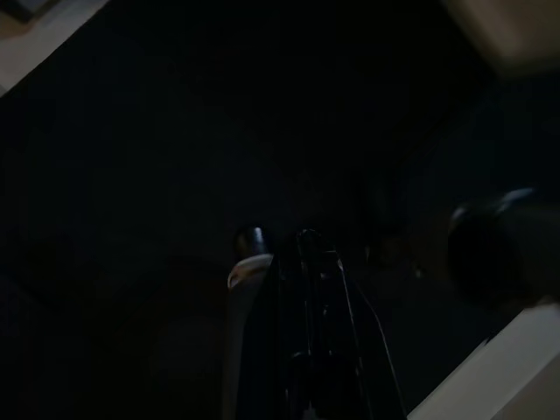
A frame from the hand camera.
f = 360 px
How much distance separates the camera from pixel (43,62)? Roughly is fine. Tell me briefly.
Pixel (43,62) lies at roughly 0.54 m from the camera.
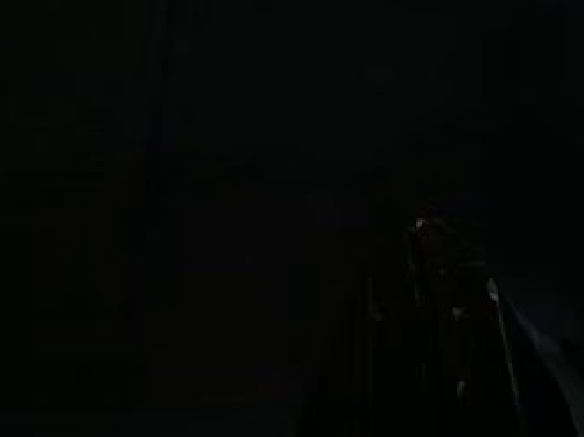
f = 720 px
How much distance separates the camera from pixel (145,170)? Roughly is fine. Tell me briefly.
Pixel (145,170) lies at roughly 0.63 m from the camera.
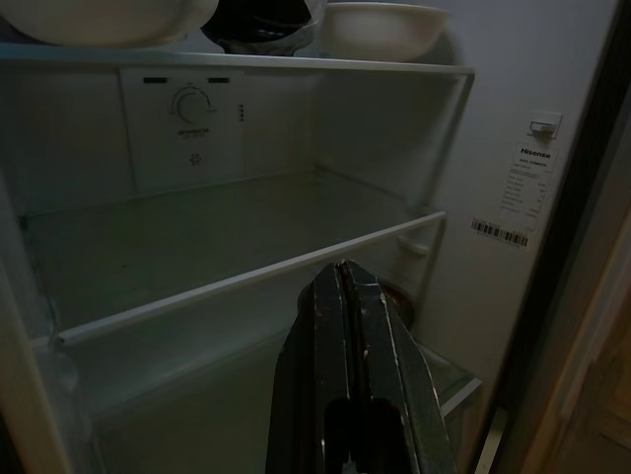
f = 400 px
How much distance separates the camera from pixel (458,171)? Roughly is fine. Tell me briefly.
Pixel (458,171) lies at roughly 0.49 m from the camera.
